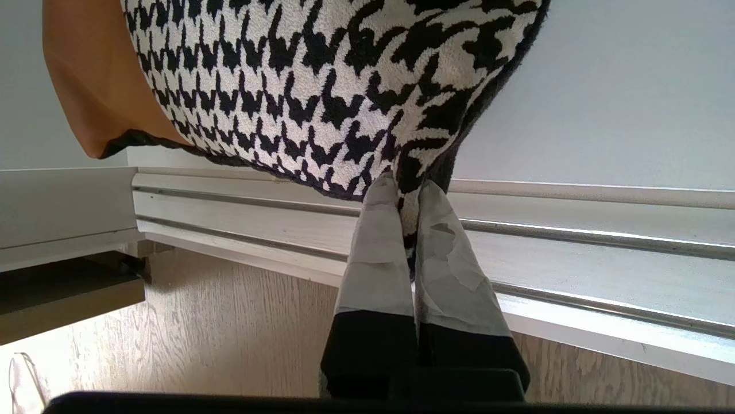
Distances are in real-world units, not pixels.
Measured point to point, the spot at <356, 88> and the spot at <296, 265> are 0.24 m apart.
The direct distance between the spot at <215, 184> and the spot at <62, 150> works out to 0.20 m.
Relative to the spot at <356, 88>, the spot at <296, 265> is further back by 0.21 m.
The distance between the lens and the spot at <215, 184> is 0.39 m.
